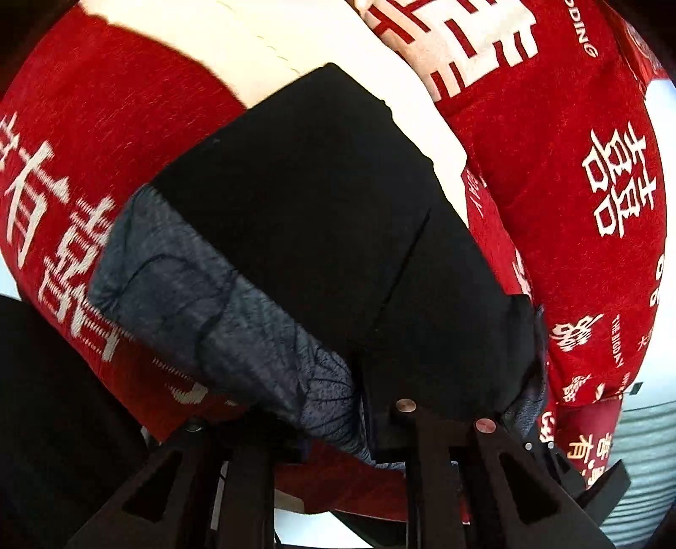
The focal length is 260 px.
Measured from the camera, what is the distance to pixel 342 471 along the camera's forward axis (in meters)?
0.134

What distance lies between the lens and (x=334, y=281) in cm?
10.5

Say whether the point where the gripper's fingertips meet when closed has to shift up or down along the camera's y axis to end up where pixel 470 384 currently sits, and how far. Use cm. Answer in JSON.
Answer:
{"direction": "down", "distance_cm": 3.5}

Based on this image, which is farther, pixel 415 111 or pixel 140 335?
pixel 415 111

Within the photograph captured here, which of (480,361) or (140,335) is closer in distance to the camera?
(140,335)

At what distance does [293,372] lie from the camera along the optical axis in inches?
3.35

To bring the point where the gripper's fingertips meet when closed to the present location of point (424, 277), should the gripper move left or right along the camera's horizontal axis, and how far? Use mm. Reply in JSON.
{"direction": "right", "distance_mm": 47}

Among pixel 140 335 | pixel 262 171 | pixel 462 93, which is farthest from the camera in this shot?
pixel 462 93

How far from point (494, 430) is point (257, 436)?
0.234 ft

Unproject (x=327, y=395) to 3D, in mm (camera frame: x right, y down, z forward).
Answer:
(-5, 40, 91)

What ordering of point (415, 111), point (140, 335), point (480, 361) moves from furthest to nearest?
point (415, 111), point (480, 361), point (140, 335)

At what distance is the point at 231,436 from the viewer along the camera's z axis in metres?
0.064

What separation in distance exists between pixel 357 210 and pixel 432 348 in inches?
3.41

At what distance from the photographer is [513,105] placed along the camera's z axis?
0.921 feet

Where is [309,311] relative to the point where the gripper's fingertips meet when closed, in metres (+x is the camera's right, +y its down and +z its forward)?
(-0.012, -0.026, -0.034)

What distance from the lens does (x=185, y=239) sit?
70mm

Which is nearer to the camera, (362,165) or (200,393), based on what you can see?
(200,393)

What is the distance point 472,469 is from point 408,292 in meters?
0.092

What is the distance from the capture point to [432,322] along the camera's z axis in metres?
0.143

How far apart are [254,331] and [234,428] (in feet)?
0.105

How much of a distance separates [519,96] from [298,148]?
0.430m

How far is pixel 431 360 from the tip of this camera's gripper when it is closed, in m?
0.054

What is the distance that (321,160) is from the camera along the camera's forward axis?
0.357 ft

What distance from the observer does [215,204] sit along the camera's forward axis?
7.9 centimetres

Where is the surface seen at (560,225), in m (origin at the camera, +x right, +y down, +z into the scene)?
(0.426, -0.119, 0.364)

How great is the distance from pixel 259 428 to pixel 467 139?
1.547 ft

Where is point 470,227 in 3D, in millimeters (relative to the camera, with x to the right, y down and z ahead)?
(147, -67, 267)
